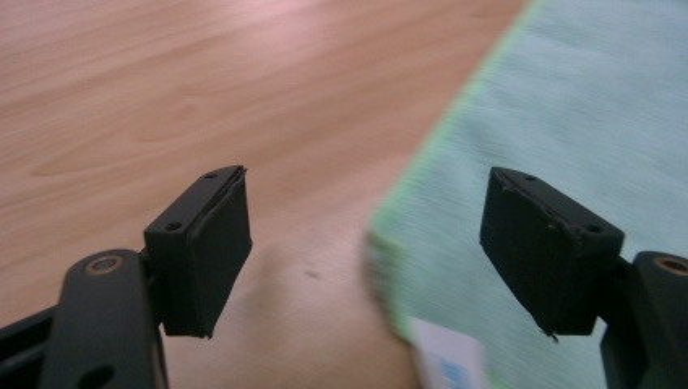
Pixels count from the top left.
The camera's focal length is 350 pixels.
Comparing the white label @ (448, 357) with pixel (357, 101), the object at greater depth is pixel (357, 101).
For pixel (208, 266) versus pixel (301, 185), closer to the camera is pixel (208, 266).
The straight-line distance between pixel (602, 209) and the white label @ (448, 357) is 3.5 inches.
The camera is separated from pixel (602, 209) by 5.5 inches.
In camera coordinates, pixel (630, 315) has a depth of 2.4 inches.
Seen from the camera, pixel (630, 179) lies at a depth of 5.8 inches.
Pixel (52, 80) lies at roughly 6.3 inches from the camera.
